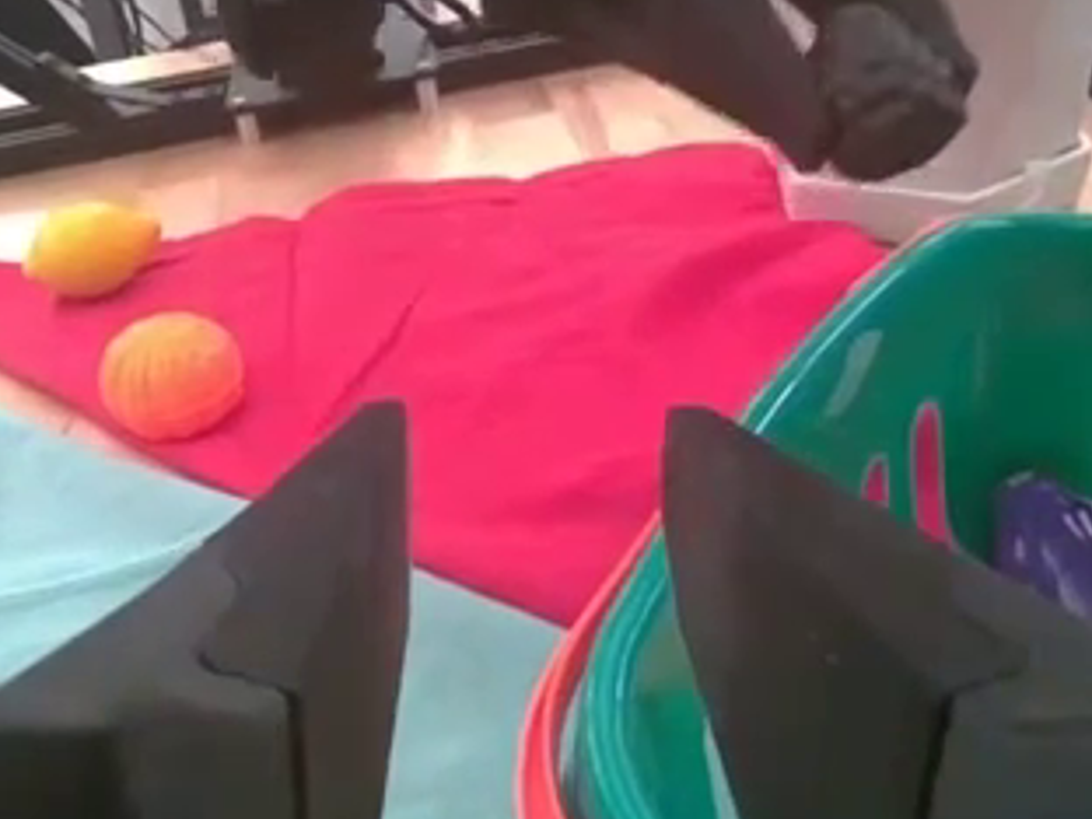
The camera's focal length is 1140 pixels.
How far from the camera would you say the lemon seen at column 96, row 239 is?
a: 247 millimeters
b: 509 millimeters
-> b
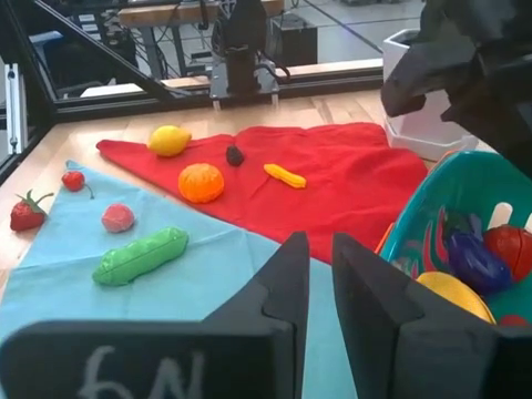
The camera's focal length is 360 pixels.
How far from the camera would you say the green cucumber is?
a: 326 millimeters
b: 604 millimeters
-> a
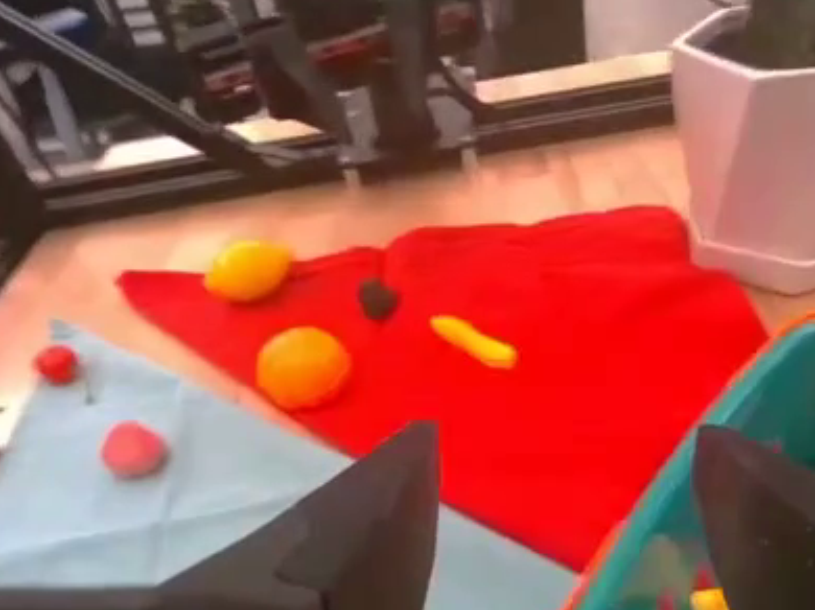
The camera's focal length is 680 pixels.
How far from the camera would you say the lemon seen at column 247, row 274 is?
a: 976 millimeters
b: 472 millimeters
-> b
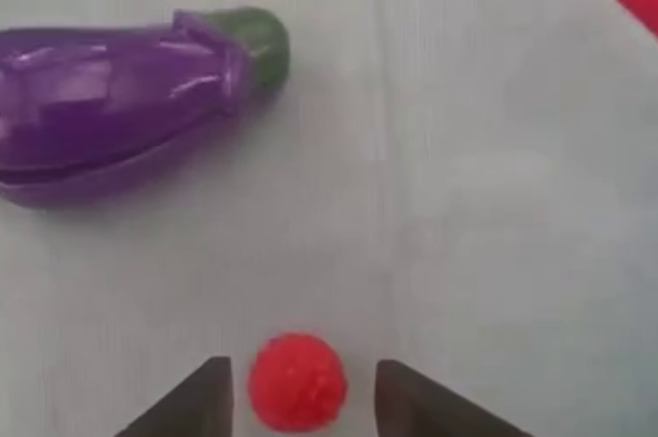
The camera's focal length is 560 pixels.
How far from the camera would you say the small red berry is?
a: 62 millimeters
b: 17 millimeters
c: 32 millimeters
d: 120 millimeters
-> d
